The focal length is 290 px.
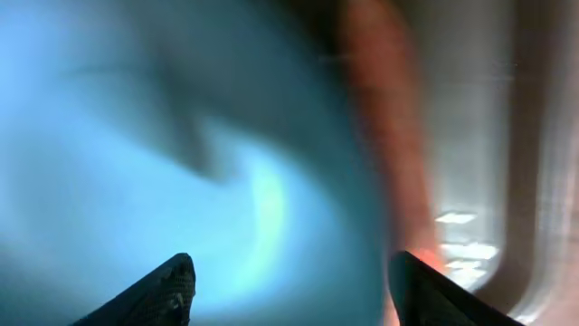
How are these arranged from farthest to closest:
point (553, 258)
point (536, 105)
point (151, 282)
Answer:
1. point (553, 258)
2. point (536, 105)
3. point (151, 282)

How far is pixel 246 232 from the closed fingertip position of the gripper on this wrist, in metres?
0.042

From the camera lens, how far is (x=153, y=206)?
0.431 ft

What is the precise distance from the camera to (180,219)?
5.22 inches

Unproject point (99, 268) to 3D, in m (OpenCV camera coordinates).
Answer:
(-0.091, 0.050, 0.139)

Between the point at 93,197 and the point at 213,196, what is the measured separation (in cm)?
5.5

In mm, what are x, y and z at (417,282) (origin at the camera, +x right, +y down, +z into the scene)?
(32, 30, 75)

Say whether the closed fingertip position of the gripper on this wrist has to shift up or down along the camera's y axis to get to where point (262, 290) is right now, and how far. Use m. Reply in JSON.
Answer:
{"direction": "down", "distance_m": 0.028}

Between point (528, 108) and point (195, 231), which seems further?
point (195, 231)

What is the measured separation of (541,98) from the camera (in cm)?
9.4

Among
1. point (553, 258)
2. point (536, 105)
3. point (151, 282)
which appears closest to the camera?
point (151, 282)

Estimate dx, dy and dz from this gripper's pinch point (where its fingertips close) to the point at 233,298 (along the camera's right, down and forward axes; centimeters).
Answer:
(-2.8, 3.3, 5.0)

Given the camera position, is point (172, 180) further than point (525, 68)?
Yes

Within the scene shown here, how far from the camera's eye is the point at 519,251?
0.118 meters

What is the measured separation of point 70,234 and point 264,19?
13.1 cm

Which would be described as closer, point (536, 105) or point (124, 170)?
point (536, 105)

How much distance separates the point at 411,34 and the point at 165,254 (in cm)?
13.5

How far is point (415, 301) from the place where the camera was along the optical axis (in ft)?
0.252

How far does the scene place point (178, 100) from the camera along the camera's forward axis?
112mm

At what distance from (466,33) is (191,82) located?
0.307 feet

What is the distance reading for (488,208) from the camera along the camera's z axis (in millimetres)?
112

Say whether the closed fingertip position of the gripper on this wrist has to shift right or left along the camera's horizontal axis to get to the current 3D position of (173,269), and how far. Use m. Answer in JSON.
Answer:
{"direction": "left", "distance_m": 0.031}

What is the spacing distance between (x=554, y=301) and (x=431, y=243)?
61mm

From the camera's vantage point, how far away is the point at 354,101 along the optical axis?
103 mm

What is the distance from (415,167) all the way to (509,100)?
0.119ft

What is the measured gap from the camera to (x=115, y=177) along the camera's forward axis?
128 millimetres

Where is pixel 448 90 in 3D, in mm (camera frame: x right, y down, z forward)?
(52, -24, 96)
